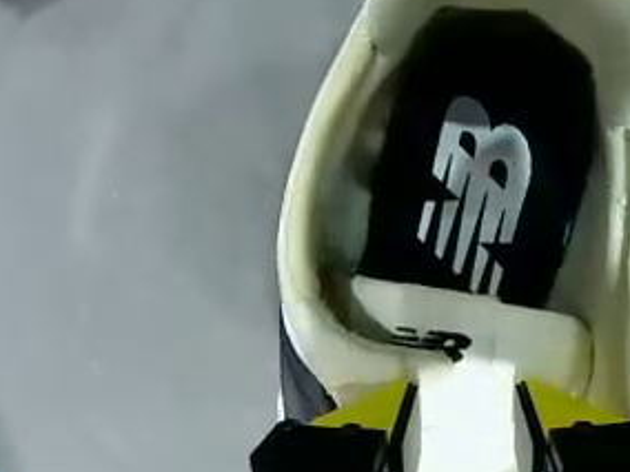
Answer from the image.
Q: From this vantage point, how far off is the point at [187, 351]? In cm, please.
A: Approximately 21.7 centimetres.
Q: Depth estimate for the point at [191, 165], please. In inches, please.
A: 7.7 inches, roughly.
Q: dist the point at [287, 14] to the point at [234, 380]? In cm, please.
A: Roughly 15.9 centimetres.
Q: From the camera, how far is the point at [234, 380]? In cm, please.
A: 21.3 centimetres or so.
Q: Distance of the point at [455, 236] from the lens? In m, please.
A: Its depth is about 0.135 metres.
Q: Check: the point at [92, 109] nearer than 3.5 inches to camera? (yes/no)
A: No.
